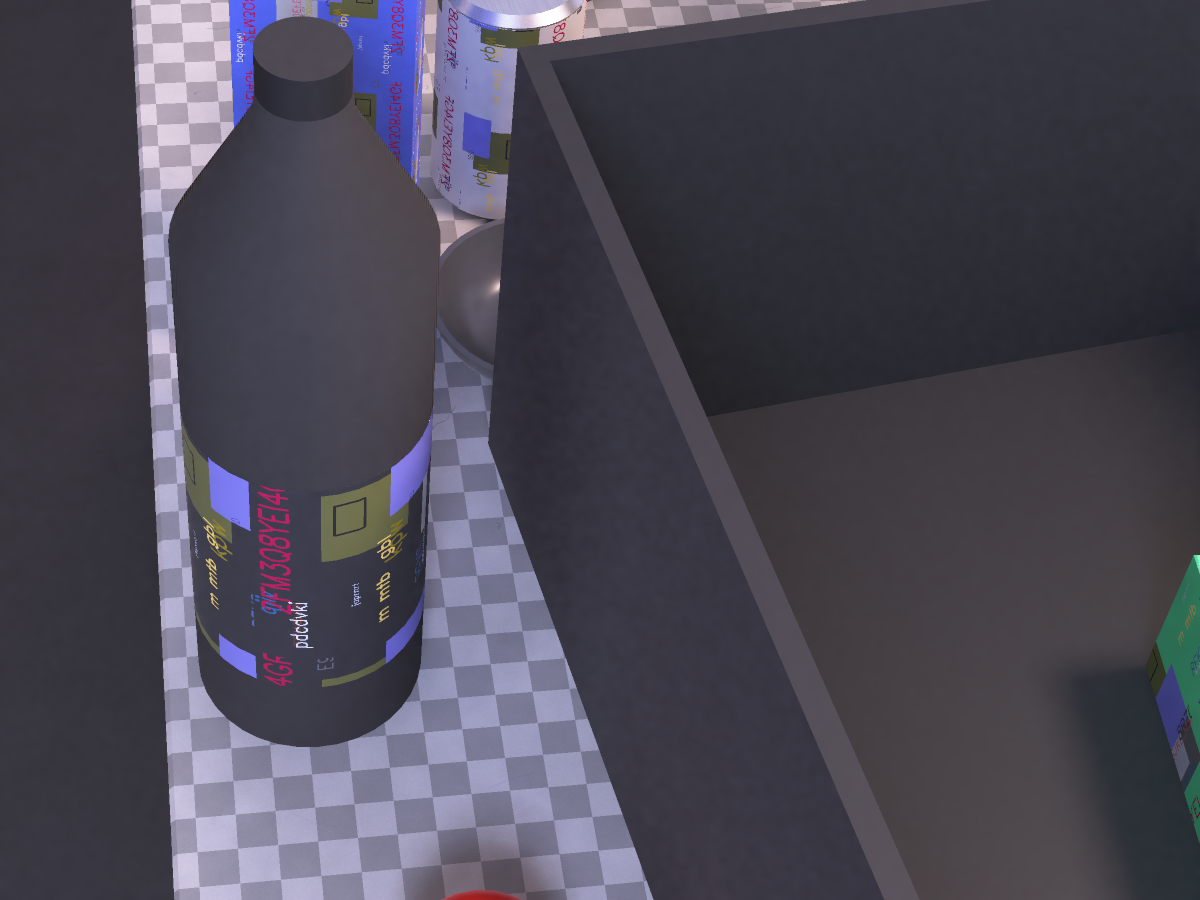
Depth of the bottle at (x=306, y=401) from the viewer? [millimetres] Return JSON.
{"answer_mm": 779}
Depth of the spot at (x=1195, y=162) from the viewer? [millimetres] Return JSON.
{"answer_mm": 1025}
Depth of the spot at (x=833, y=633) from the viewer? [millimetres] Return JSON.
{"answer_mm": 984}
